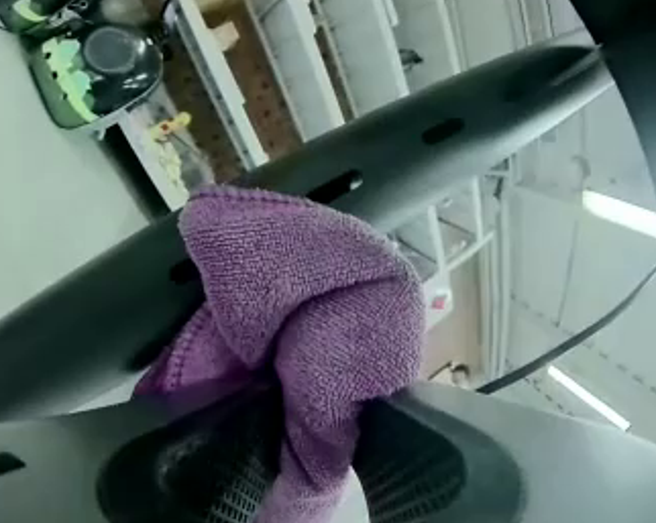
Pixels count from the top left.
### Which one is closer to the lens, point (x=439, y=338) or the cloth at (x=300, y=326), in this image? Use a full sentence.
Weighing point (x=439, y=338) against the cloth at (x=300, y=326) for camera distance, the nearer is the cloth at (x=300, y=326).

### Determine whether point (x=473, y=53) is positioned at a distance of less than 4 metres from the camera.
yep

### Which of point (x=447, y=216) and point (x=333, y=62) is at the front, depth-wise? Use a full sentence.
When point (x=447, y=216) and point (x=333, y=62) are compared by distance to the camera, the closer is point (x=333, y=62).

